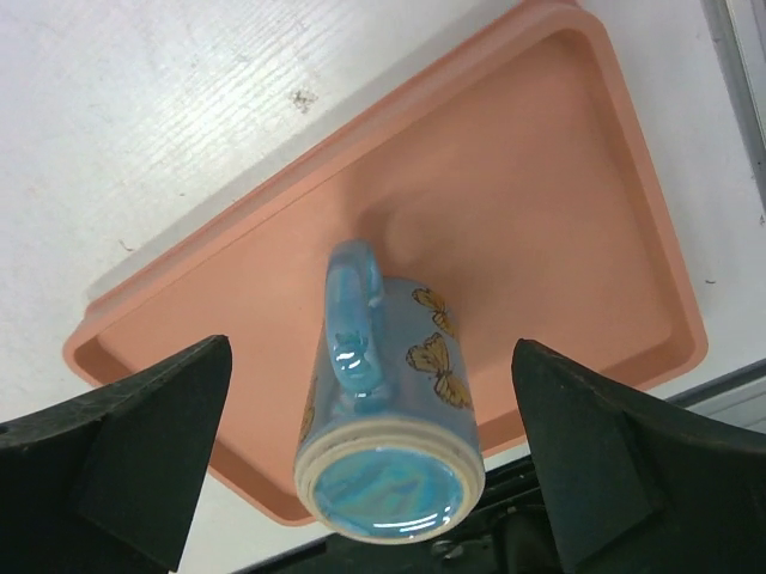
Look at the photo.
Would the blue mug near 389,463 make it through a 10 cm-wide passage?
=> yep
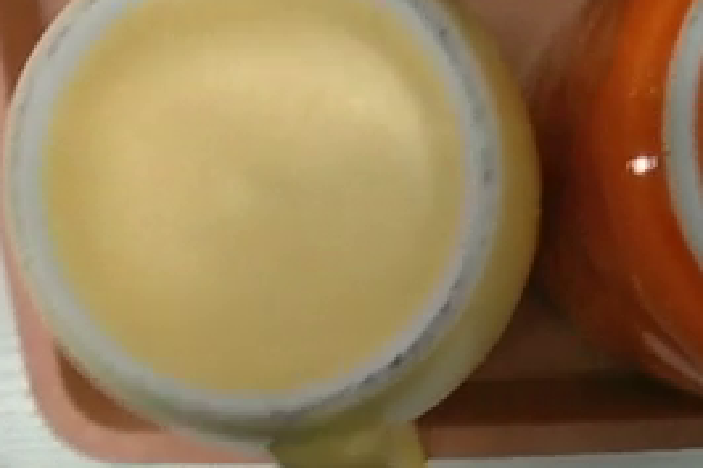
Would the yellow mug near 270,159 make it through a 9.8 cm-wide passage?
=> yep
